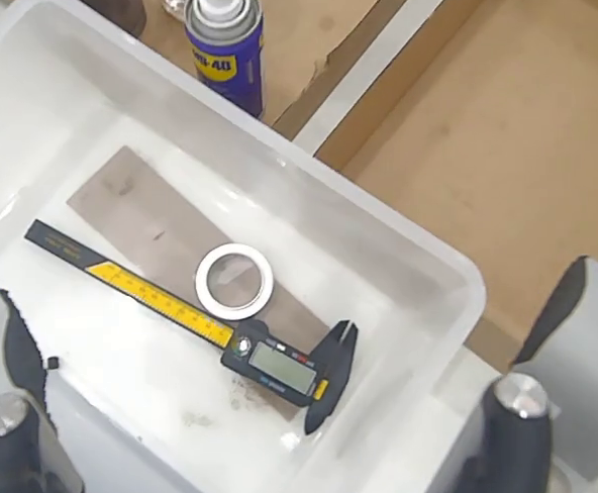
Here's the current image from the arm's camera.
What's the distance to pixel x=493, y=273 from the camera position? Answer: 13.0 inches
Compare the depth of pixel x=12, y=17 and pixel x=183, y=139; which is closer to the camera? Answer: Pixel x=12, y=17
Where along the depth axis is pixel x=64, y=383, counting from the camera? Answer: 11.7 inches
What is the depth value of pixel x=549, y=178? Answer: 13.7 inches
Please report the distance between the lens and pixel x=405, y=200. Answer: 13.4 inches
Please report the distance between the lens and pixel x=522, y=210. Answer: 13.5 inches
